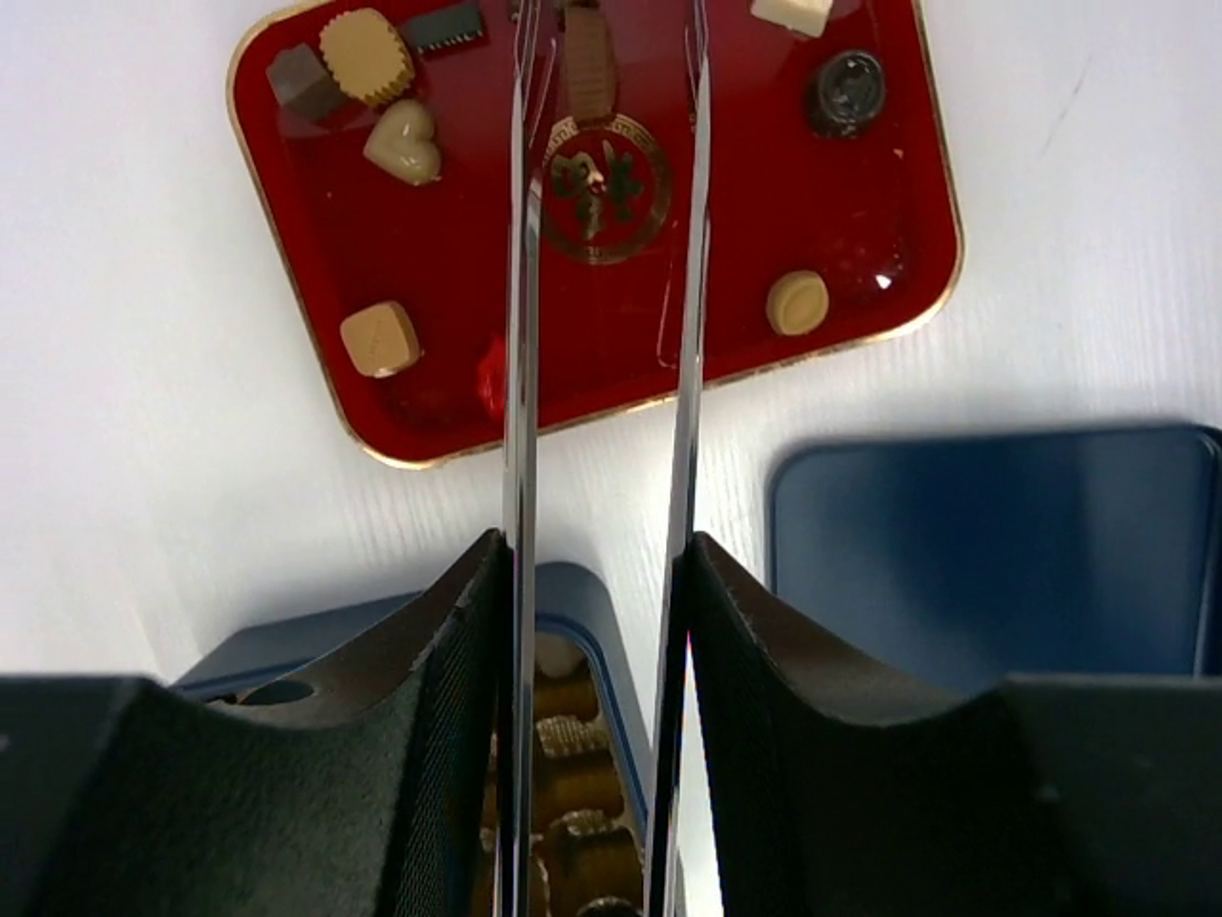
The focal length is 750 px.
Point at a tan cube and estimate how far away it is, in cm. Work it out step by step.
Location: (379, 335)
Opposite edges: (367, 307), (394, 372)
Size in the image = sqrt((394 - 367)**2 + (372 - 307)**2) = 70 px
True size ~ 2.7 cm
Depth = focal length * true size / size in the image = 750 * 2.7 / 70 = 28.9 cm
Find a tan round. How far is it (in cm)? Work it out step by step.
Location: (799, 304)
Opposite edges: (799, 272), (799, 335)
Size in the image = 335 - 272 = 63 px
True size ~ 2.3 cm
Depth = focal length * true size / size in the image = 750 * 2.3 / 63 = 27.4 cm
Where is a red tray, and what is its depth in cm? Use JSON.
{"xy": [860, 211], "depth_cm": 28.0}
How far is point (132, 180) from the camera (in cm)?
29.2
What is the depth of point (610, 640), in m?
0.290
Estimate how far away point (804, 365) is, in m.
0.296
